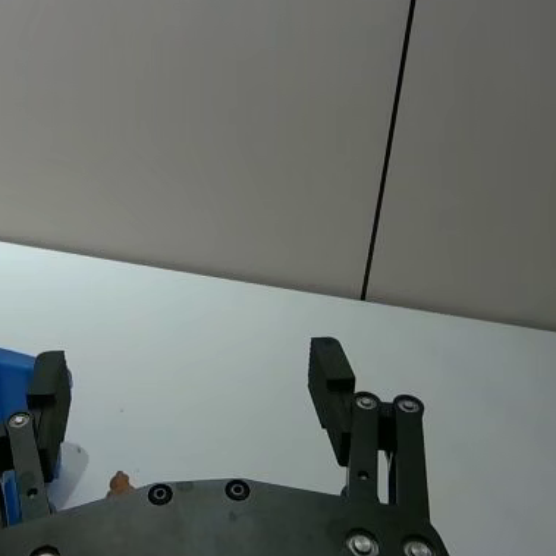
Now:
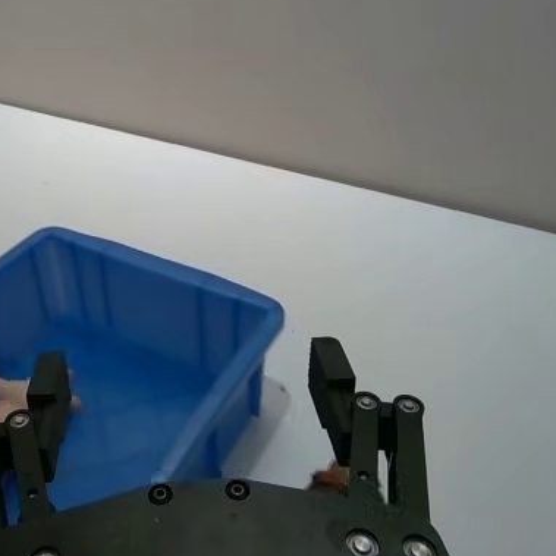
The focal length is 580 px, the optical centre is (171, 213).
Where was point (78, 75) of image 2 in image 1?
out of view
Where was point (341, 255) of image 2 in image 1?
[131, 327]
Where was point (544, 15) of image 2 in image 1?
[267, 122]
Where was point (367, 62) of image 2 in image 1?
[143, 159]
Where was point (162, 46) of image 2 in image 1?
out of view
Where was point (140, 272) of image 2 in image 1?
out of view
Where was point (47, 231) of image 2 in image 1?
out of view
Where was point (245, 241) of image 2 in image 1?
[46, 322]
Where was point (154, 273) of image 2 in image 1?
out of view
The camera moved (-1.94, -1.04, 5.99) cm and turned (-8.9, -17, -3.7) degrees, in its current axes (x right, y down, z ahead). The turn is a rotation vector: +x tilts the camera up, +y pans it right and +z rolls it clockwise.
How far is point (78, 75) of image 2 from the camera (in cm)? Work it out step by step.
Same point in image 1: out of view, so can't triangulate
Depth ≈ 68.2 cm
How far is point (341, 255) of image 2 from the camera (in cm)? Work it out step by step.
Same point in image 1: (131, 327)
Lens distortion: small
Corrected for the turn = (131, 327) rotated by (8.9, 17, 3.7) degrees = (300, 239)
Shift in x = 300 - 341 = -41 px
Pixels from centre = 300 - 171 = 129 px
Depth = (focal length × move right - pixels from centre × move ahead) / shift = (580 × (-1.94) - 129 × 5.99) / (-41) = (-1125.2 - 772.71) / (-41) = -1897.91 / (-41) = 46.3 cm
